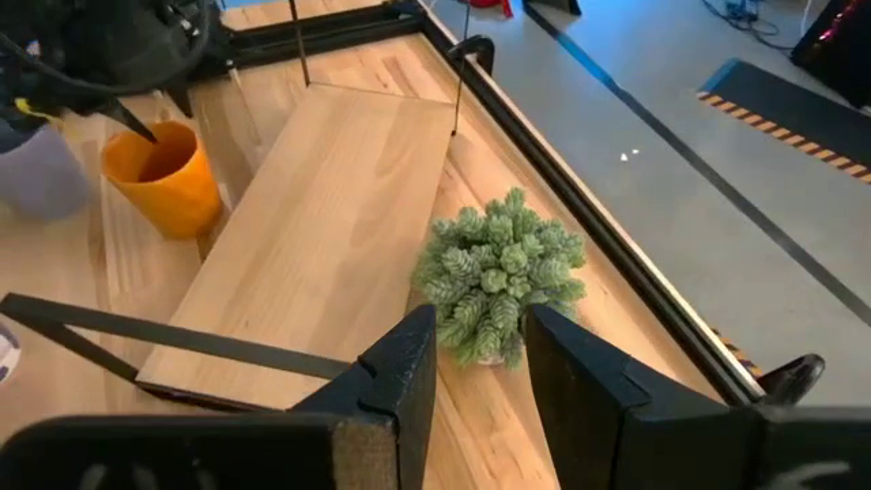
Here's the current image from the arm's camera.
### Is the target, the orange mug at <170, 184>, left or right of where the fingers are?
left

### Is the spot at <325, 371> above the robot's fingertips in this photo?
no

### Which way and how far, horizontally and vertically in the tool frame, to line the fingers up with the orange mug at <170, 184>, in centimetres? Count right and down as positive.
[-26.6, 3.5]

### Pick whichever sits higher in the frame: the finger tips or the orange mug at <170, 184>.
the orange mug at <170, 184>

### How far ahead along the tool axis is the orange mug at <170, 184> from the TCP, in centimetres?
30.6

